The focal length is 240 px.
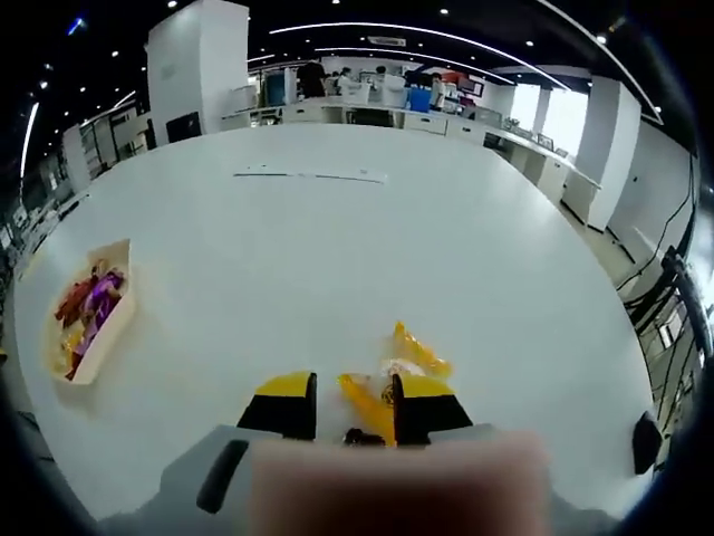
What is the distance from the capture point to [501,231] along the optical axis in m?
0.29

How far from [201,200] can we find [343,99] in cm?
209.3

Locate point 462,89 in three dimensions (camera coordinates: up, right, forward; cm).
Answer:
(367.7, 218.7, 334.8)

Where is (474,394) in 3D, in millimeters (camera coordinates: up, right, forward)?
(-86, 84, 133)

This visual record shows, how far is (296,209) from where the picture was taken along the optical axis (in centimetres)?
29.3

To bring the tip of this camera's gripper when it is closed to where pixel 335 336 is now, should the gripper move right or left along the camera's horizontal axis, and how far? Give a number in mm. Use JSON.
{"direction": "left", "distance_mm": 25}

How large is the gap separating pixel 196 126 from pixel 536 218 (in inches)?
119.41

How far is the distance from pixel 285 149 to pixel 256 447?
607 millimetres

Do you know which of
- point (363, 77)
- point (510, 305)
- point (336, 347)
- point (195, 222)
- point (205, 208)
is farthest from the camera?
point (363, 77)

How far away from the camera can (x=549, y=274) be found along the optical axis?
0.744 feet

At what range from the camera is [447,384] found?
0.14 metres

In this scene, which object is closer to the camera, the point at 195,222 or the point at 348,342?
the point at 348,342

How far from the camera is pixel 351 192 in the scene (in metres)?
0.34

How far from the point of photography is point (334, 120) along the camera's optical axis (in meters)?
2.28

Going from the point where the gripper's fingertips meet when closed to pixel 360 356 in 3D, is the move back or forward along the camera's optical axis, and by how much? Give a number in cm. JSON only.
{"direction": "forward", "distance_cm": 2.8}

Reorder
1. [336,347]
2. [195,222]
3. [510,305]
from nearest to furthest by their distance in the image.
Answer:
[336,347] → [510,305] → [195,222]

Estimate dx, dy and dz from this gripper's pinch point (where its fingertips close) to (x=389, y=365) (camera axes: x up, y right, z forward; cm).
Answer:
(-0.9, 1.3, 2.2)

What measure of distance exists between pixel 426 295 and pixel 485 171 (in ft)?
1.59

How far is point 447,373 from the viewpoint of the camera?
0.477 ft

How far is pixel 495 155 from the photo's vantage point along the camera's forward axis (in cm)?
68.1

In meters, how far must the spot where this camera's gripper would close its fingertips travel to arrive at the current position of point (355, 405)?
0.03

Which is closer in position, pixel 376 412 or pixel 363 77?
pixel 376 412

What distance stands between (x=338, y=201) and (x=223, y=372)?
0.824 feet

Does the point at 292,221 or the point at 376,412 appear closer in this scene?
the point at 376,412

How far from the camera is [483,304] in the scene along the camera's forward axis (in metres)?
0.19

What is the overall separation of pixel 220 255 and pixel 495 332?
0.911 ft

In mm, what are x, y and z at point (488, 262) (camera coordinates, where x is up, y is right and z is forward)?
(9, 149, 234)
